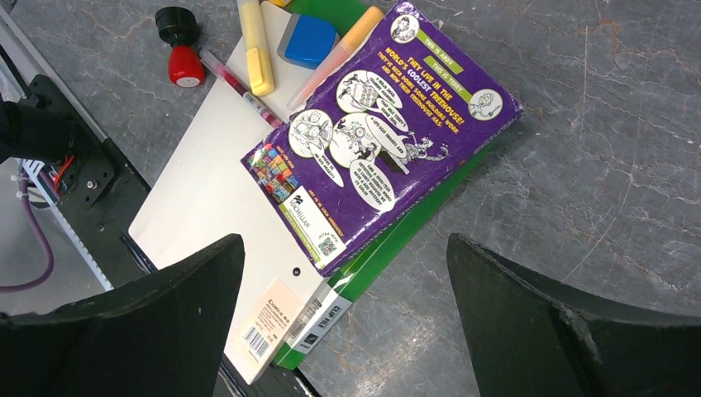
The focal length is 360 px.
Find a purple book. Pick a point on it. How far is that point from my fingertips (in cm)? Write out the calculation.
Where the fingertips would meet: at (344, 240), depth ≈ 15.0 cm
Purple book: at (410, 109), depth ≈ 27.6 cm
Forward = object depth − fingertip depth = 27.6 − 15.0 = 12.6 cm
Right of the fingertips ≈ 4.9 cm
Down from the fingertips ≈ -8.6 cm
Straight-line distance = √(forward² + right² + down²) = √(12.6² + 4.9² + (-8.6)²) = 16.0 cm
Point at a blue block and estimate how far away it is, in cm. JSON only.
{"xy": [310, 37], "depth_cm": 32.9}
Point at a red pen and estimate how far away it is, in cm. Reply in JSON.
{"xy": [215, 66], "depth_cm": 37.9}
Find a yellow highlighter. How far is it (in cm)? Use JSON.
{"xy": [261, 78], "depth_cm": 34.7}
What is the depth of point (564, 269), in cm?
28.4
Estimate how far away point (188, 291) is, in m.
0.097
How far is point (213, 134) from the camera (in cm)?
38.4
